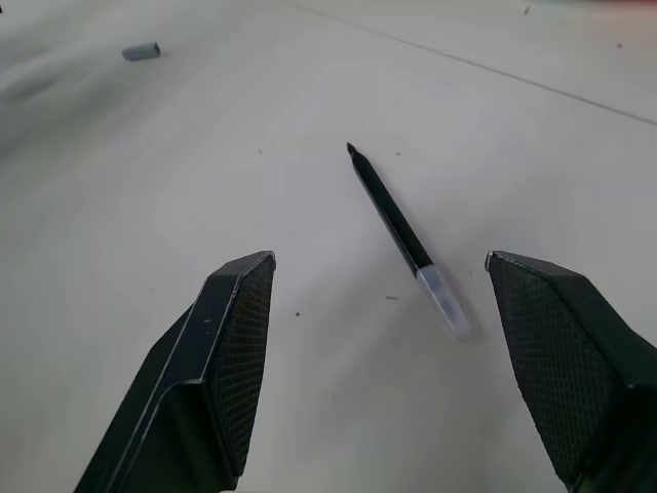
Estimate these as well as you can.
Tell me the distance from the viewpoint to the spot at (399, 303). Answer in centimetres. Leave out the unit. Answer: 18.5
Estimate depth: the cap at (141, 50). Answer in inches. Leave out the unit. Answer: 15.1
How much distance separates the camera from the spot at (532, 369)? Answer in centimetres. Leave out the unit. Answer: 8.0
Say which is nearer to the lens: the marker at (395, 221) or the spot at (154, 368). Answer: spot at (154, 368)
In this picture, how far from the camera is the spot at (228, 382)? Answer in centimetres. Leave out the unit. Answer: 6.6
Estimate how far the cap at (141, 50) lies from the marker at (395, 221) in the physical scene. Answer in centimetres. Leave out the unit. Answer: 32.7
